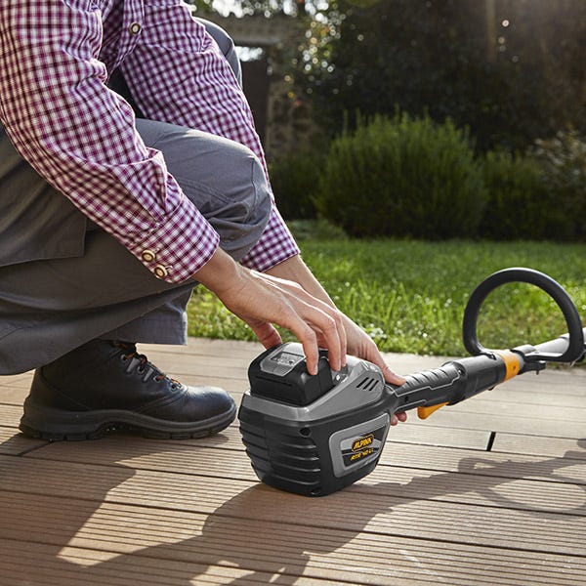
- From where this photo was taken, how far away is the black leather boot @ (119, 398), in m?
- Its depth is about 1.931 meters.
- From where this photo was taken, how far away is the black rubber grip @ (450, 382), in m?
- Its depth is about 1.889 meters.
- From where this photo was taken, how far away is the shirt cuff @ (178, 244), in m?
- Its depth is about 1.601 meters.
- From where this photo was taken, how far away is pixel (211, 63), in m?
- Its depth is about 1.985 meters.
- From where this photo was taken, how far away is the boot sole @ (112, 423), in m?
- Its depth is about 1.950 meters.
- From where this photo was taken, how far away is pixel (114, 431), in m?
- Its depth is about 1.978 meters.
